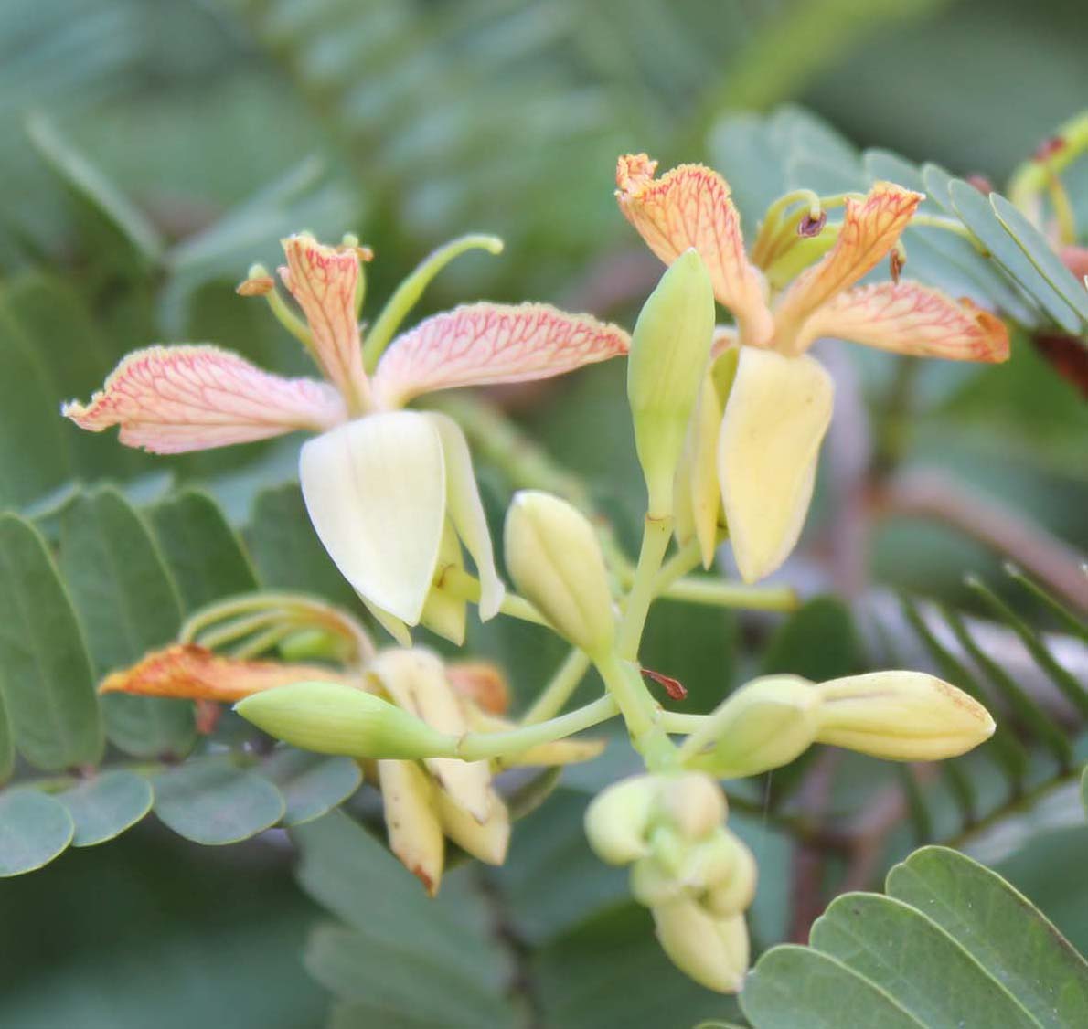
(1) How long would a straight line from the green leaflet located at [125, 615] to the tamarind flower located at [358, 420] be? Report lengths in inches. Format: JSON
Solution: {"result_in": 0.7}
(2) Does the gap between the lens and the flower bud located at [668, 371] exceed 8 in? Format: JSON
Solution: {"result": false}
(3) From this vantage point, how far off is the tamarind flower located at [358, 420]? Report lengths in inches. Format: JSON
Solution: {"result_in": 3.9}
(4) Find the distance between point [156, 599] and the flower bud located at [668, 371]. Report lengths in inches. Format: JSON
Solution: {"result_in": 1.3}
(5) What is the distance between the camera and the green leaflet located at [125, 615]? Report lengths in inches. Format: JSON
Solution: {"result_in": 4.3}
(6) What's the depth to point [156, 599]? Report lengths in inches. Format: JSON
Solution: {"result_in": 4.3}
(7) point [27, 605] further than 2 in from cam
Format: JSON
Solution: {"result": true}
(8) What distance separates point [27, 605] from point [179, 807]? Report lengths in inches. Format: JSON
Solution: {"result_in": 0.5}
